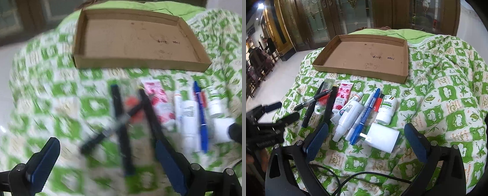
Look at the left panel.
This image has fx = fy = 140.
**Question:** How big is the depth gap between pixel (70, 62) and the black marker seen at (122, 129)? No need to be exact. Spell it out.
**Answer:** Seventy-one millimetres.

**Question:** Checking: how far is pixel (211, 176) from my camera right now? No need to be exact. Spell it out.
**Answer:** Sixty-one millimetres.

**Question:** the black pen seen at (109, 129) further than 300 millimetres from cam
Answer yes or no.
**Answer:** No.

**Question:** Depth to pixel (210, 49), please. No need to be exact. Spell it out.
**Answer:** Three hundred twenty-one millimetres.

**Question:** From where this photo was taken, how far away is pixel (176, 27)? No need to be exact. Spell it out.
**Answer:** Three hundred sixty-six millimetres.

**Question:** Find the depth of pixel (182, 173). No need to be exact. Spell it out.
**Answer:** Sixty-five millimetres.

